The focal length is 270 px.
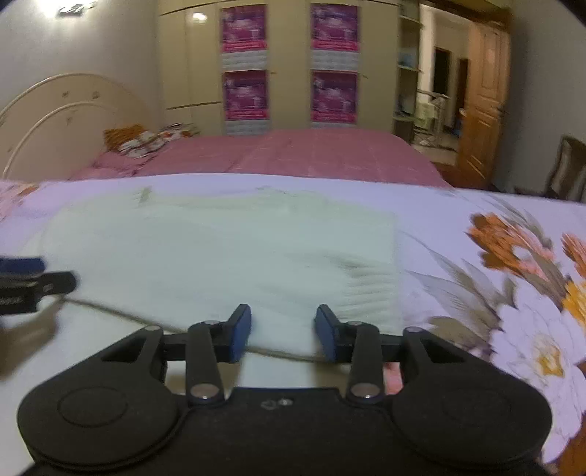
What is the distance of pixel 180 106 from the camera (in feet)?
6.805

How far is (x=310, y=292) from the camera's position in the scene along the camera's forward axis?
160 mm

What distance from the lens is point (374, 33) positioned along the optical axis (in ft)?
5.386

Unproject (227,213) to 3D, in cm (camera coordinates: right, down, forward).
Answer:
(-5.5, -3.5, 24.6)

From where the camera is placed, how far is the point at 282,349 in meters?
0.131

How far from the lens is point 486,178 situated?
6.993 ft

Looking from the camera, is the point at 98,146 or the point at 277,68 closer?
the point at 98,146

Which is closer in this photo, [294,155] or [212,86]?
[294,155]

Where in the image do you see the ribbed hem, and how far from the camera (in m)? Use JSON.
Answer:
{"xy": [366, 289], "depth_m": 0.162}

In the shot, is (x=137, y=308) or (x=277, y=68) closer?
(x=137, y=308)

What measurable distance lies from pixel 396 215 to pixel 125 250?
0.848ft

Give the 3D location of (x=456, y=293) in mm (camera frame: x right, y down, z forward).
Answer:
(129, 32, 179)

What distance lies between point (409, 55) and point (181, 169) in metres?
2.336

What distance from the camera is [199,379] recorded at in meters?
0.062

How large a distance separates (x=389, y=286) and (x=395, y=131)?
8.727 feet

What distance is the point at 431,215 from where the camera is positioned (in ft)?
0.882

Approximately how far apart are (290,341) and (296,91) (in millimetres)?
2320

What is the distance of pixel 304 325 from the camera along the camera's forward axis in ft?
0.466
